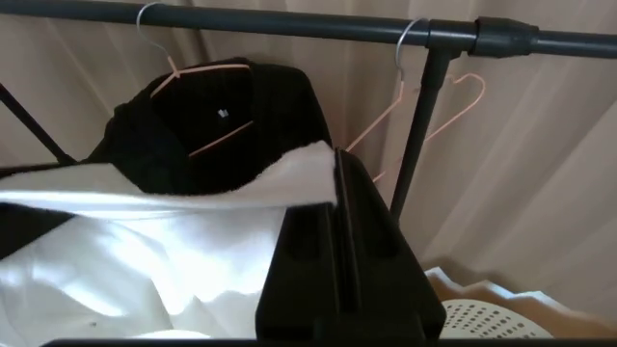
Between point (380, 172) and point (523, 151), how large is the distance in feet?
1.023

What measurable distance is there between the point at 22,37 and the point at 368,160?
0.870 meters

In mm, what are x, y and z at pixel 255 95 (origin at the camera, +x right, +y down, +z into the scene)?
(-74, -117, 482)

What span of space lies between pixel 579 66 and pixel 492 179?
0.314 meters

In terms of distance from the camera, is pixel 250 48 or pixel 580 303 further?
pixel 580 303

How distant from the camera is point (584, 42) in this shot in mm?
258

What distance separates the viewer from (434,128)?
2.375 feet

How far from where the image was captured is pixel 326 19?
303 millimetres

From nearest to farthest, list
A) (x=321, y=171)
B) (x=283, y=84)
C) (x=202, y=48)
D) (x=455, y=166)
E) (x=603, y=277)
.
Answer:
(x=321, y=171)
(x=283, y=84)
(x=202, y=48)
(x=455, y=166)
(x=603, y=277)

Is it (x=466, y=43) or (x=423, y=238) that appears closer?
(x=466, y=43)

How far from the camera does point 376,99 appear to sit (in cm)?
65.9

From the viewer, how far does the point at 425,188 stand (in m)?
0.877

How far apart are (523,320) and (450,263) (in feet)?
0.927

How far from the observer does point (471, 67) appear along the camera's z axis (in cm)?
58.0

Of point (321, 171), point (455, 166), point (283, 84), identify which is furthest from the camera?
point (455, 166)

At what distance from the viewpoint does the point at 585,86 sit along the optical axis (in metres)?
0.533

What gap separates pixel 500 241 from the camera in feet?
3.096

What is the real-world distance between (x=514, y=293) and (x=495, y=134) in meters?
0.845

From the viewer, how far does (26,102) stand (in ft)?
3.146

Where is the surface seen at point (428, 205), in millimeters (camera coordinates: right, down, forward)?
(368, 99, 926)

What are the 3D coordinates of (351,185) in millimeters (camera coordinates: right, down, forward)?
(15, 4, 104)

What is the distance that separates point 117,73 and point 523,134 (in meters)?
0.916

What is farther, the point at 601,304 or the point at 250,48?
the point at 601,304
